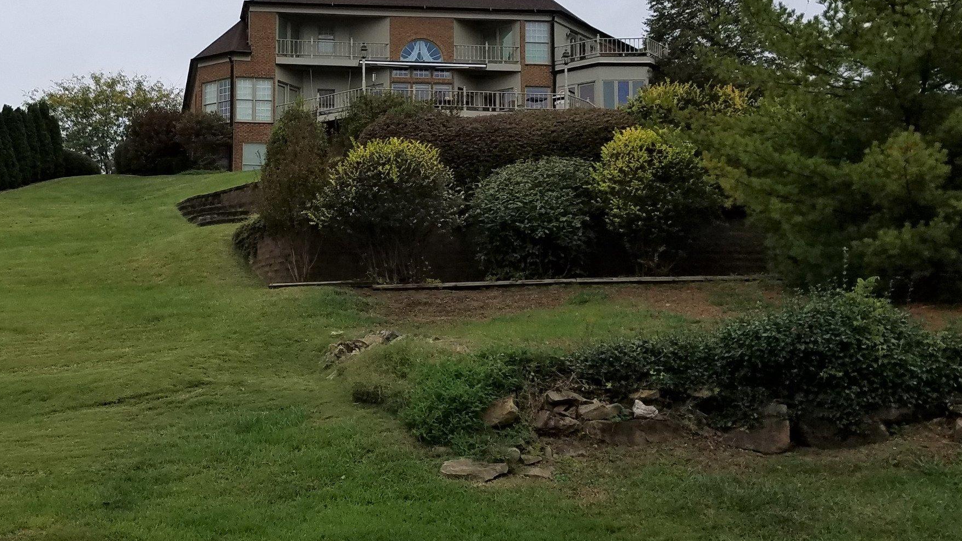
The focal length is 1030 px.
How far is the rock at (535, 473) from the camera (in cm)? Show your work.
Opposite edges: (517, 470), (553, 474)
Real span ≈ 32.3 cm
Span in the image = √((553 - 517)² + (474 - 470)²) = 36 px
Distance = focal length × real span / span in the image = 1030 × 32.3 / 36 = 924.1 cm
